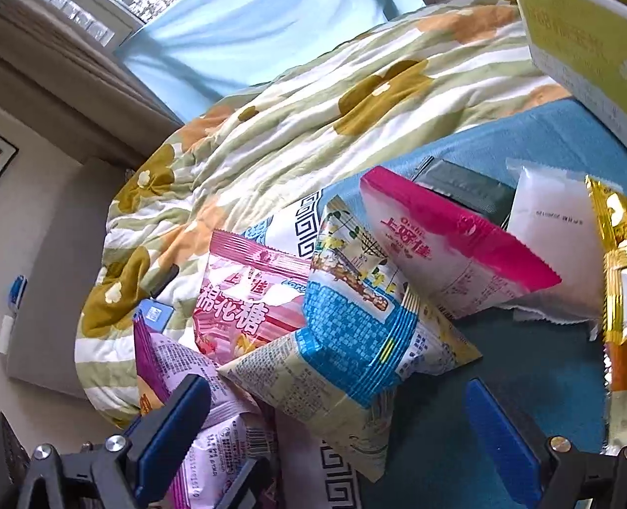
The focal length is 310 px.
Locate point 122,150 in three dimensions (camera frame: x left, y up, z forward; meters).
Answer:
(0.922, 0.529, 1.193)

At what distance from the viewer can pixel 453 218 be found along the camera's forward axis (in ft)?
0.385

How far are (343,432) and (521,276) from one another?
0.358ft

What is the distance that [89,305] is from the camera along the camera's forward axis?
2.444ft

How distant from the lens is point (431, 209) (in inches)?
4.73

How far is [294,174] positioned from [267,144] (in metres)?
0.199

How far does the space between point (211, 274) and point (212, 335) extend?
0.051 metres

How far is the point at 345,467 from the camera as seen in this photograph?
0.160 m

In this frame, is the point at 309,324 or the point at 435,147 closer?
the point at 309,324

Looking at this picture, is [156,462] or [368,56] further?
[368,56]

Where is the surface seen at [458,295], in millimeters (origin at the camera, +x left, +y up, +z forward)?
(-73, -19, 139)

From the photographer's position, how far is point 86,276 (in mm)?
892

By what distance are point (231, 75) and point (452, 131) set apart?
3.823 ft

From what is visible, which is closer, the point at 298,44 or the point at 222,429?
the point at 222,429

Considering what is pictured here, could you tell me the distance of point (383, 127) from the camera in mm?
546

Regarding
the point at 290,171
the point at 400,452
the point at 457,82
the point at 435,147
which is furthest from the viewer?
the point at 290,171

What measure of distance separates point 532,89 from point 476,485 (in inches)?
25.04

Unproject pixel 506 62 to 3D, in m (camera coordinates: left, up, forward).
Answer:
(-0.397, 0.436, 0.459)

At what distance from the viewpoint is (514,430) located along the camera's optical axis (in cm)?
6.2

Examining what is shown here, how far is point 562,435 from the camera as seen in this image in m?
0.097

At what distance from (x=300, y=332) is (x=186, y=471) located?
0.314 feet

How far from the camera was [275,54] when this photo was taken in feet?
3.731

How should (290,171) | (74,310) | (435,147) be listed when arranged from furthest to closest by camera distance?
1. (74,310)
2. (290,171)
3. (435,147)
